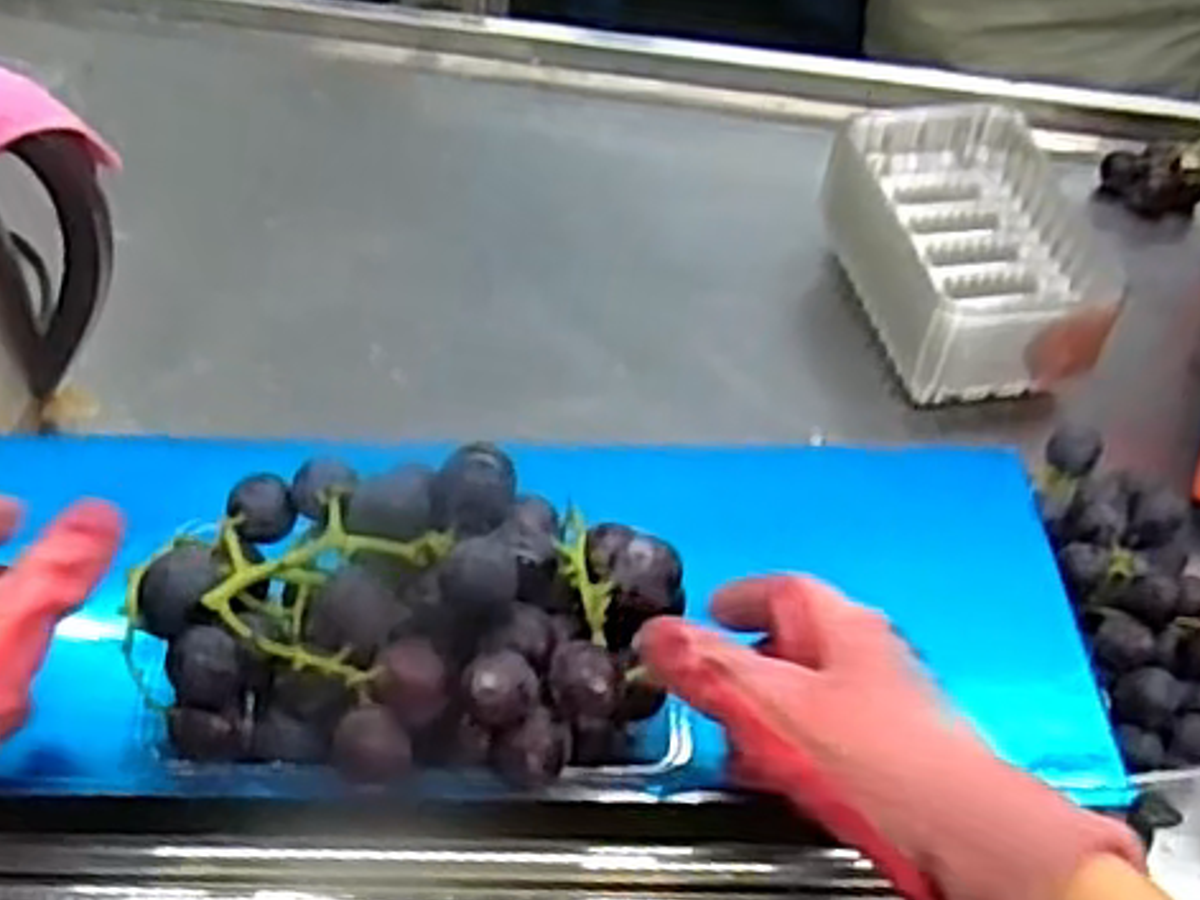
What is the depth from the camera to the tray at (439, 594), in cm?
47.5
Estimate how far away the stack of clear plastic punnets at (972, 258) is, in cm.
87.9
